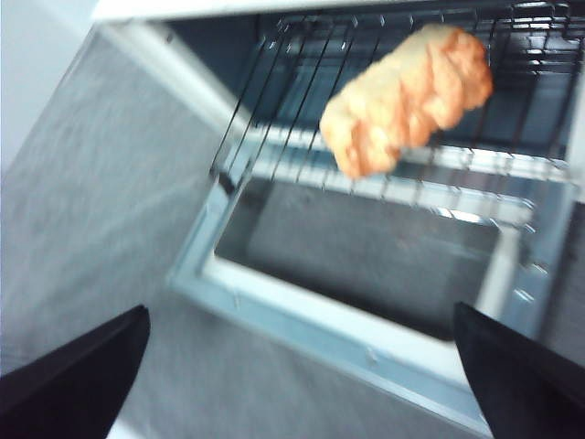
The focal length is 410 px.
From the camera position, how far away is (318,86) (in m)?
0.396

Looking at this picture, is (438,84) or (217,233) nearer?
(438,84)

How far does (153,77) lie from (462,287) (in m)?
0.515

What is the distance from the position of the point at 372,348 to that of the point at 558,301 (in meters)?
0.129

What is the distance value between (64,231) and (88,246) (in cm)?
6.2

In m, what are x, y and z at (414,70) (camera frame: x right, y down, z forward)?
(0.063, -0.081, 0.228)

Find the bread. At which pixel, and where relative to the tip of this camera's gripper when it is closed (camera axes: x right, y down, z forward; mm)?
[408,96], offset (60, -99, 111)

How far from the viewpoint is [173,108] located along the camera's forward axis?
552 millimetres

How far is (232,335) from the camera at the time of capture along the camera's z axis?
379mm

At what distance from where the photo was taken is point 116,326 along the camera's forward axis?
0.345 ft

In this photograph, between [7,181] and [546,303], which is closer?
[546,303]

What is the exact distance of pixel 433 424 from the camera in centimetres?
28.4

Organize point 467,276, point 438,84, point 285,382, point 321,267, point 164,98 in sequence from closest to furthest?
point 438,84
point 467,276
point 285,382
point 321,267
point 164,98

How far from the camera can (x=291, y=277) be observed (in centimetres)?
37.5

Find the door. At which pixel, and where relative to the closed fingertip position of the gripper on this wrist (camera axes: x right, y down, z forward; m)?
(366, 342), offset (0.045, 0.056, 0.162)

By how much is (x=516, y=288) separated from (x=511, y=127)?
12.2 cm

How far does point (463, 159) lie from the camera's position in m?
0.294

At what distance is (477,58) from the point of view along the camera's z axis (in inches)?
8.84

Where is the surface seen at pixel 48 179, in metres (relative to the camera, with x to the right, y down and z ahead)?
(-0.376, -0.058, 0.620)
